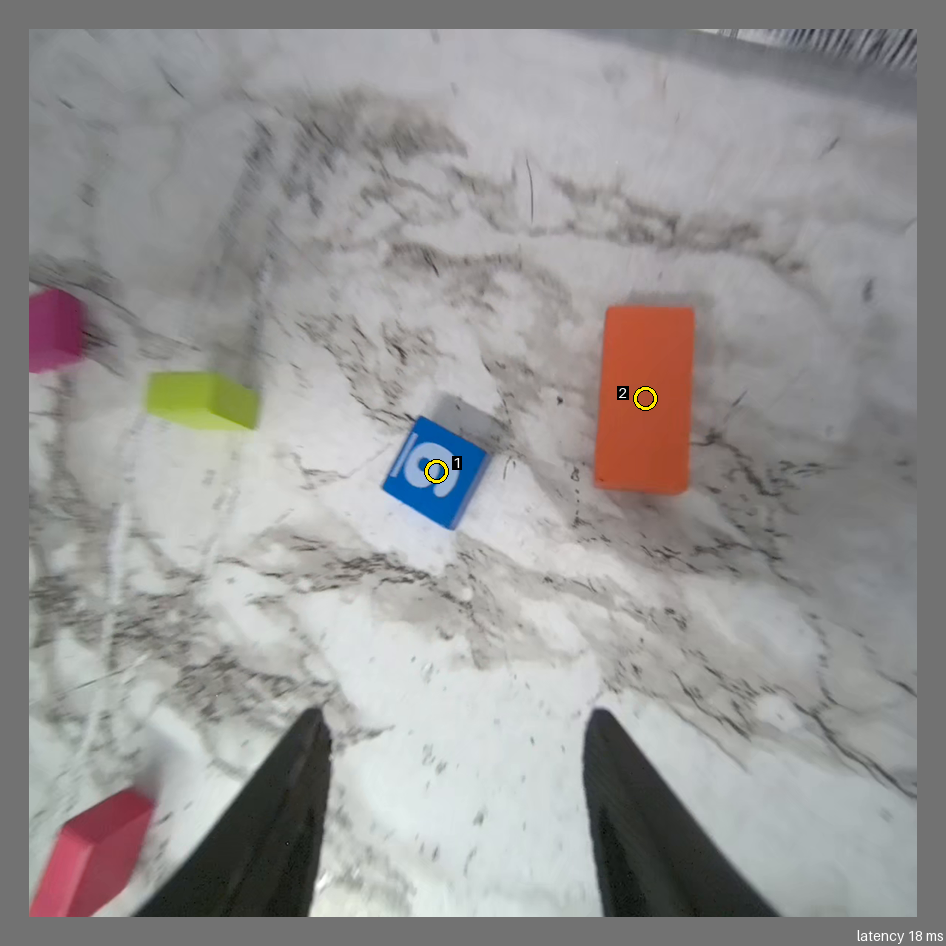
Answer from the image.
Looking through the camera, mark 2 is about 16.9 cm away.
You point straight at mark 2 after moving 6.6 cm right and 2.8 cm up.
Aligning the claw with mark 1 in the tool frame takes 0.6 cm left and 0.2 cm up.
